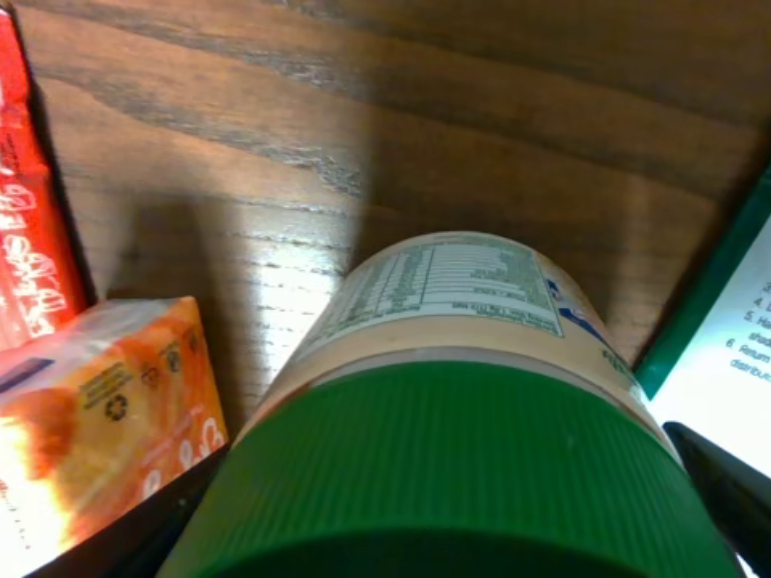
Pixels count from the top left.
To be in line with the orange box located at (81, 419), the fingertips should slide 2.4 inches to the left.
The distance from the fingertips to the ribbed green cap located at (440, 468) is 1.7 inches.
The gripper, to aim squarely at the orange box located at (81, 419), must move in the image up.
